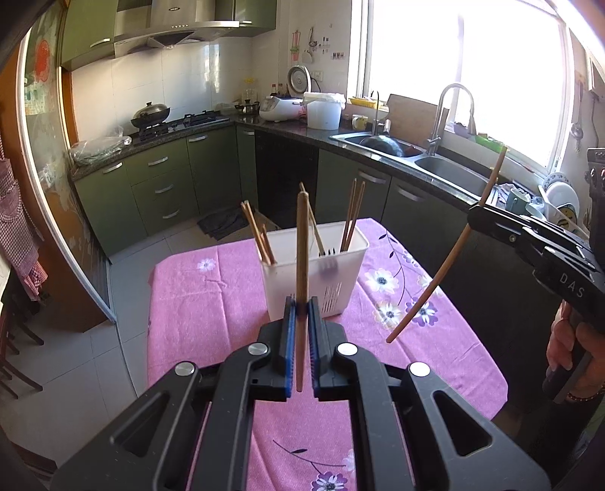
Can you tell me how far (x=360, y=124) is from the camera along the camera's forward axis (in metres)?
1.25

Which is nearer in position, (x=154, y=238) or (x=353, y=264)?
(x=353, y=264)

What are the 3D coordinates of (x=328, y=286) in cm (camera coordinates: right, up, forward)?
(4.0, -5.6, 33.0)

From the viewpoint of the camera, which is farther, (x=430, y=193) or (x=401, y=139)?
(x=401, y=139)

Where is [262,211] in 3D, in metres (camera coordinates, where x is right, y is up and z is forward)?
(-0.294, 0.287, 1.802)

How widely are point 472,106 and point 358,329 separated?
3.338ft

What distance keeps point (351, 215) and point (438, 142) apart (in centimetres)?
104.9

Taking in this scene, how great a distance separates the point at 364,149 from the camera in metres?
0.93

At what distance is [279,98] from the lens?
4.385 feet

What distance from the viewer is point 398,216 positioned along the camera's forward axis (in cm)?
86.7

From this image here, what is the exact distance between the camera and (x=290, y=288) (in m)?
0.31

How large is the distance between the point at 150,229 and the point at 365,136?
1.65 metres

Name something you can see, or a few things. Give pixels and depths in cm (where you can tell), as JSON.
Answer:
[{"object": "white slotted utensil holder", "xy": [342, 264], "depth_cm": 30.6}, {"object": "pink flowered tablecloth", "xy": [212, 295], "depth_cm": 42.3}, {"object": "upright wooden chopstick", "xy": [301, 234]}, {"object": "sink", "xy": [442, 166], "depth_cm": 96.0}]

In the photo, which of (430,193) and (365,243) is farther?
(430,193)

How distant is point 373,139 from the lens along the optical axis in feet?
3.37

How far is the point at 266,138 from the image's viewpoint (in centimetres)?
134.1

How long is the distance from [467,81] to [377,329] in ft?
4.66

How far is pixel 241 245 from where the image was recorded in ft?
1.77
